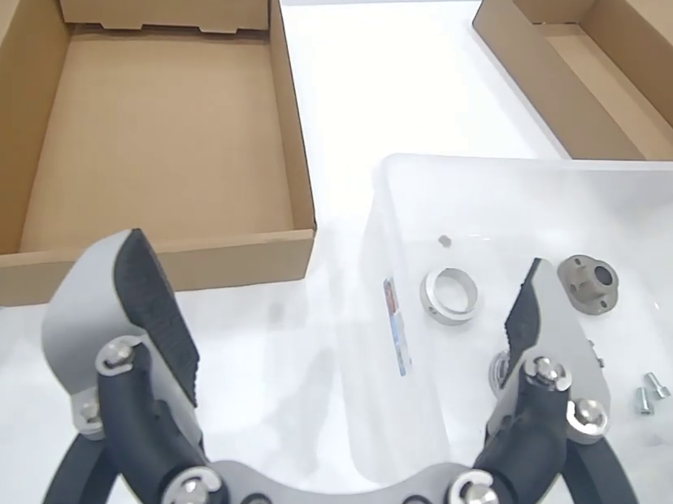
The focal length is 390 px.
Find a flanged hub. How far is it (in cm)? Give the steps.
Position in the image: (588, 276)
Edge pixels: (576, 255), (605, 312)
Size in pixels = sqrt((605 - 576)^2 + (312 - 255)^2) = 64 px
Physical size ≈ 5.4 cm
Distance from the camera = focal length * physical size / size in pixels = 390 * 5.4 / 64 = 32.9 cm
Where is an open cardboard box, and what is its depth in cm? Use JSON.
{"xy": [162, 131], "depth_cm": 35.6}
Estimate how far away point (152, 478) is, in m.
0.066
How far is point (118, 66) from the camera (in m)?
0.387
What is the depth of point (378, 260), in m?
0.283
